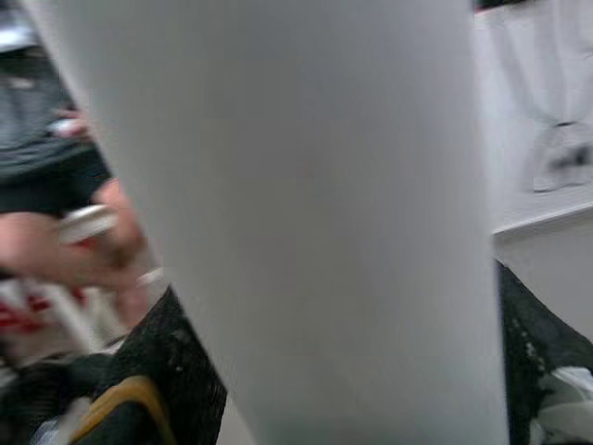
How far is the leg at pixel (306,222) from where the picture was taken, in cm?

Roughly 4.4 centimeters from the viewpoint.

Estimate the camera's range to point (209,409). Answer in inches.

Estimated at 2.7 inches.

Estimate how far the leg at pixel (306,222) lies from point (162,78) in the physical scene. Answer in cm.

About 2.3 centimeters.

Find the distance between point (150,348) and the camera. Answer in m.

Depth: 0.062 meters.

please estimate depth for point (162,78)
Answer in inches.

It's roughly 1.6 inches from the lens.

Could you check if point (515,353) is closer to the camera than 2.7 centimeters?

no

